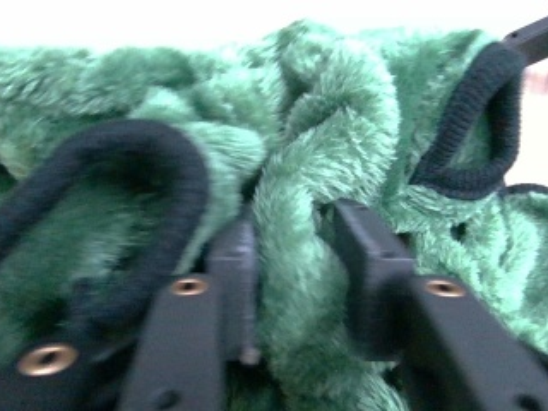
Operator: Length of the straight line joining the green garment at (x=343, y=110) and the spot at (x=146, y=190)?
(A) 5 cm (B) 11 cm (C) 3 cm
Robot: A
Operator: Is the spot at (x=528, y=184) or is the green garment at (x=343, y=110) the farther one from the camera?
(A) the spot at (x=528, y=184) (B) the green garment at (x=343, y=110)
Robot: A
Operator: From the spot at (x=444, y=146), how far is the spot at (x=185, y=168)?
(A) 7 cm (B) 14 cm (C) 20 cm (D) 10 cm
Robot: A
Operator: Please tell me the depth of the spot at (x=405, y=173) as seen from the camera.
(A) 23 cm (B) 5 cm (C) 2 cm (D) 11 cm
Robot: D
